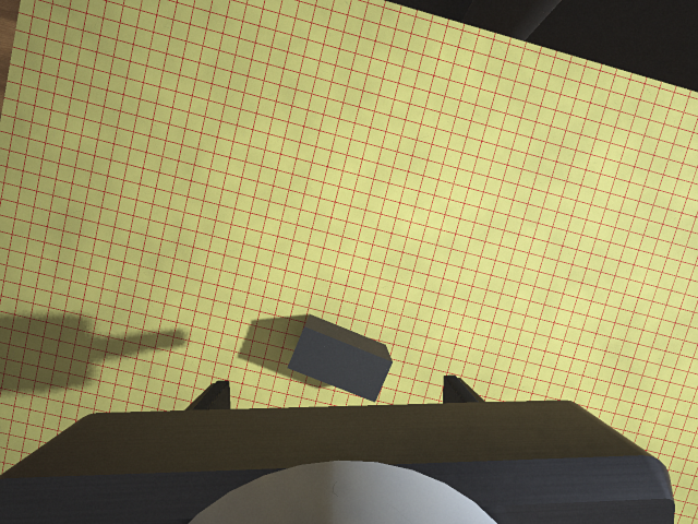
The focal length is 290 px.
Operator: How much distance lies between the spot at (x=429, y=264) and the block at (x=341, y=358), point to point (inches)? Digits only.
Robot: 4.9
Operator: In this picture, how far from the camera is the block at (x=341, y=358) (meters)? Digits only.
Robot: 0.252
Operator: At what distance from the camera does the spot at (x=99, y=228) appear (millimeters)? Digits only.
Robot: 281
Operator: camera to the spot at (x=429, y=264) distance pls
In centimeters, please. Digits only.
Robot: 29.0
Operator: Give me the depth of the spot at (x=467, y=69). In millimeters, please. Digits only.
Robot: 277
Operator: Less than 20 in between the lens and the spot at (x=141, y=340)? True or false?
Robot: True.
